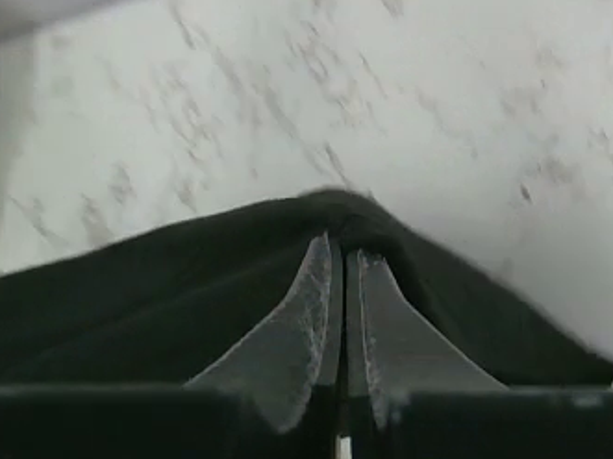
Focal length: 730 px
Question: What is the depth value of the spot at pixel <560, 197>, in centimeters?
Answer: It's roughly 53.7 centimeters from the lens.

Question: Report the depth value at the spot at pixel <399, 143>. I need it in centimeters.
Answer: That's 61.3 centimeters.

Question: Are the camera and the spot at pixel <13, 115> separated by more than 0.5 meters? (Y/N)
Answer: Y

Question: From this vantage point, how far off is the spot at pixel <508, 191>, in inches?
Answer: Estimated at 21.9 inches.

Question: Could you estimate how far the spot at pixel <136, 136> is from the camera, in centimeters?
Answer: I'd say 75.0 centimeters.

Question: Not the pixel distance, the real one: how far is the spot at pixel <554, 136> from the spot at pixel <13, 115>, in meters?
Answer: My estimate is 0.606 meters.

